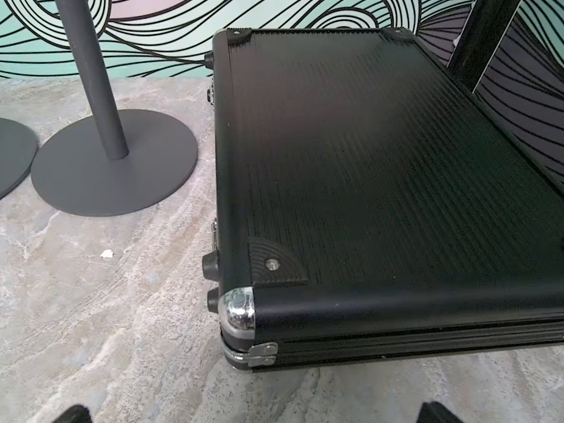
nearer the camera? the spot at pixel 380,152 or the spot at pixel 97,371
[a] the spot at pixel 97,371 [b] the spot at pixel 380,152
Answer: [a] the spot at pixel 97,371
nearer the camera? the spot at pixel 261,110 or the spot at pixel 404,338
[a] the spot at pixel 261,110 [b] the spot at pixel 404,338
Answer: [b] the spot at pixel 404,338
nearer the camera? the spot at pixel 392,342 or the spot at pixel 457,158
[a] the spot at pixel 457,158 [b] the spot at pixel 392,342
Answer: [b] the spot at pixel 392,342
